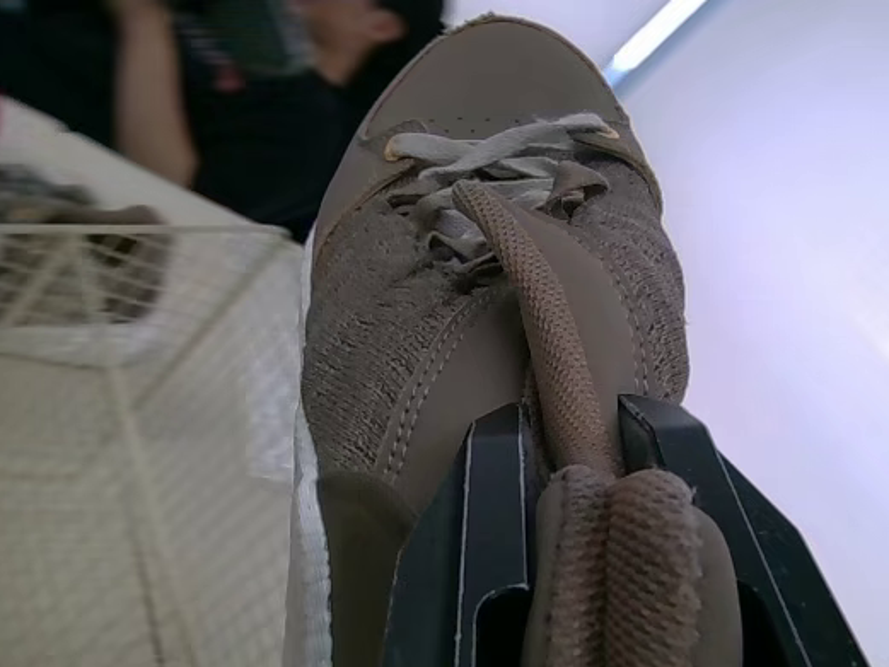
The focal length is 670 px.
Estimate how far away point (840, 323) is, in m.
0.78
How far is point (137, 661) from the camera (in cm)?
37.0
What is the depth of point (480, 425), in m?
0.09
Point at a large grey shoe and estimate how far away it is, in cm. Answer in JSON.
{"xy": [471, 265], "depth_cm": 12.0}
